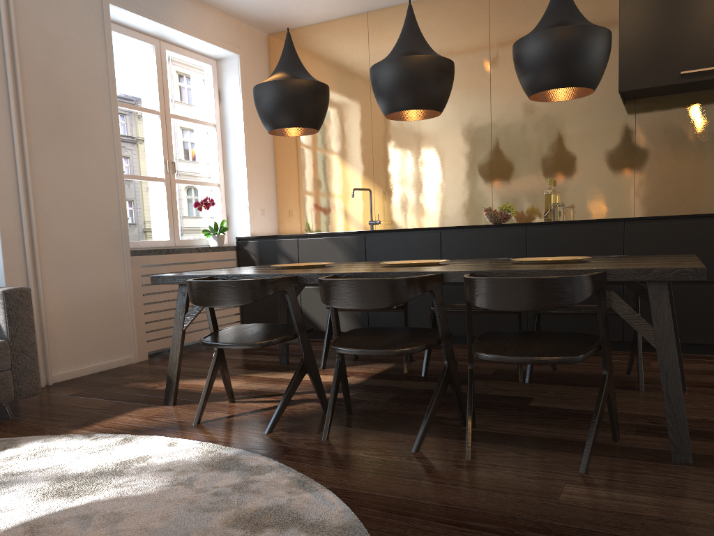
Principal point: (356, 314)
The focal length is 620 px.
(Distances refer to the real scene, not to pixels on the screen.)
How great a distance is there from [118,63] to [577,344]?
72.7 ft

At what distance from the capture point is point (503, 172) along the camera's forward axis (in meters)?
5.02

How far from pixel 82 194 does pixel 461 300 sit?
2.72 meters

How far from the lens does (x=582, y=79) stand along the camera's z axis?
2563 mm

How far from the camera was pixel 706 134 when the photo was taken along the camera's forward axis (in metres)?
4.35

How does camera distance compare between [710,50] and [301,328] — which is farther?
[710,50]

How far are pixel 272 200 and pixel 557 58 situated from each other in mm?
3819

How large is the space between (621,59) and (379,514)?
12.0ft

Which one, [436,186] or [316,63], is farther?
[316,63]

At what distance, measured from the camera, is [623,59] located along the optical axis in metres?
4.11

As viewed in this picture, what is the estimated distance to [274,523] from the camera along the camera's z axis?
1.80 metres

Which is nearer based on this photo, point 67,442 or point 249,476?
point 249,476

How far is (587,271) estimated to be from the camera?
2.21 metres

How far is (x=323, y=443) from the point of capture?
8.23 ft

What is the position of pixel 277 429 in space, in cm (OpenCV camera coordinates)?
(-35, 51, 272)

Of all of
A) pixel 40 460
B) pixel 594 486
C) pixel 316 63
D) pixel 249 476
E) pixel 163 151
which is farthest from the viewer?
pixel 316 63

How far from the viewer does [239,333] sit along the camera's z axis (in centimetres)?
294

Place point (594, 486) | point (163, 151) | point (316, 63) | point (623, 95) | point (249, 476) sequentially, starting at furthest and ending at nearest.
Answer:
point (316, 63) → point (163, 151) → point (623, 95) → point (249, 476) → point (594, 486)

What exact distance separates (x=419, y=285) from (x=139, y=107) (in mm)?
3466

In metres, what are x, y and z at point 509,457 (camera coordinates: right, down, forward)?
(0.56, 0.52, 2.26)

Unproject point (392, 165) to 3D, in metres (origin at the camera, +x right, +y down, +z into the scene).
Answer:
(0.32, -1.32, 5.45)

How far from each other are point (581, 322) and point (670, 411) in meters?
2.12

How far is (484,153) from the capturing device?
16.6 feet
